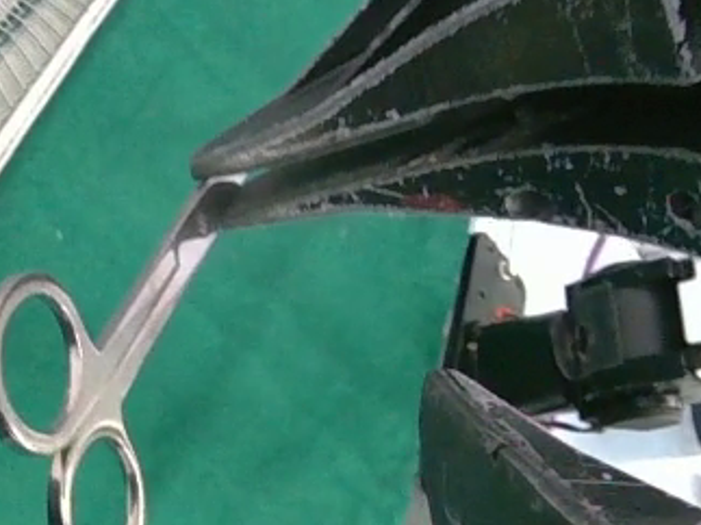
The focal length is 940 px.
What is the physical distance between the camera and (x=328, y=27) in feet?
1.882

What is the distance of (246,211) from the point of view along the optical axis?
21.3 cm

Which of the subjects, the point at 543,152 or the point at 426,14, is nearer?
the point at 543,152

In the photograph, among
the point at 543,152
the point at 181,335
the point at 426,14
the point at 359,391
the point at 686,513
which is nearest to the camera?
the point at 686,513

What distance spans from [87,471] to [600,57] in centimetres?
26.9

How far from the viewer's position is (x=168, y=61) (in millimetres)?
443

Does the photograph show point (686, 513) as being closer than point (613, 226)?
Yes

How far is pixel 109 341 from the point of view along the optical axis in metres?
0.156

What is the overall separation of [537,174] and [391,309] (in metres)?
0.384

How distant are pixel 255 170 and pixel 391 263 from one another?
14.31 inches

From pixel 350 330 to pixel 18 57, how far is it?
0.819 feet

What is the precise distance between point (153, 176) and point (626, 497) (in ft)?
1.135

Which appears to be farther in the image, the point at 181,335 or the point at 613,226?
the point at 181,335

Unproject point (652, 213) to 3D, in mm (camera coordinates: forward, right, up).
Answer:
(166, 49, 8)

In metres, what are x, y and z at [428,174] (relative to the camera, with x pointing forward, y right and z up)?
(0.191, 0.015, 0.017)

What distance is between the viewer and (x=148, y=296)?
0.172m

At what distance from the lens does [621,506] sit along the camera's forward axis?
3.76 inches

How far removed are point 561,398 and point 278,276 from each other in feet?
0.636

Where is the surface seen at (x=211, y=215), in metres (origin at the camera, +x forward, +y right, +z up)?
(0.205, -0.031, 0.010)

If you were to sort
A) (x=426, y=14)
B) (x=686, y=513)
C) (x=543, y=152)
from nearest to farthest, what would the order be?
(x=686, y=513), (x=543, y=152), (x=426, y=14)

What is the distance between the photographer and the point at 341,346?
511 millimetres

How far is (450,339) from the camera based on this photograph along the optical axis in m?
0.602

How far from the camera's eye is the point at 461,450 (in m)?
0.129
